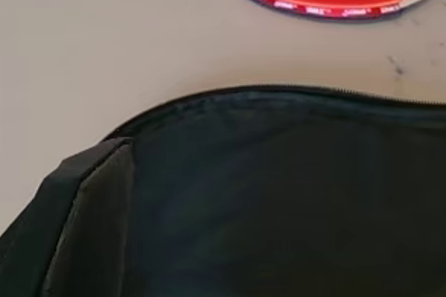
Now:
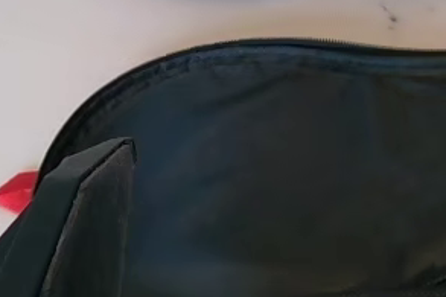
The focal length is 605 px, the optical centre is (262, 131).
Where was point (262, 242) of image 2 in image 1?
[270, 281]
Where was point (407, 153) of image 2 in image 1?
[409, 201]
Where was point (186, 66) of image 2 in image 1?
[201, 108]
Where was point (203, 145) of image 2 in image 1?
[215, 185]
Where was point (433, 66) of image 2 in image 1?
[436, 118]
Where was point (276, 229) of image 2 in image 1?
[283, 268]
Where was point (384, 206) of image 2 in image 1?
[387, 251]
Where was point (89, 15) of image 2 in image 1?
[109, 54]
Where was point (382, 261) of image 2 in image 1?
out of view
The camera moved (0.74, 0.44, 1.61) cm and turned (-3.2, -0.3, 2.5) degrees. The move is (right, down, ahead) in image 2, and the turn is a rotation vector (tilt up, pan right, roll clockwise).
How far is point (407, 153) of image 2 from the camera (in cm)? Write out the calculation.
In image 1: (409, 201)
Lens distortion: small
With the camera's turn undone = (409, 201) rotated by (3.2, 0.3, -2.5) degrees = (414, 161)
Shift in y = 161 - 153 = 8 px, too small to triangulate
Estimated depth ≈ 27.6 cm
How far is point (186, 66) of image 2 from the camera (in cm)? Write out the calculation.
In image 1: (201, 108)
Lens distortion: small
With the camera's turn undone = (201, 108) rotated by (3.2, 0.3, -2.5) degrees = (202, 77)
Shift in x = 202 - 186 = 16 px
Pixels from centre = 202 - 262 = -60 px
Depth = (focal length · move right - pixels from centre · move ahead) / shift = (605 · 0.74 - (-60) · 1.61) / 16 = (447.7 - (-96.6)) / 16 = 544.3 / 16 = 34.0 cm
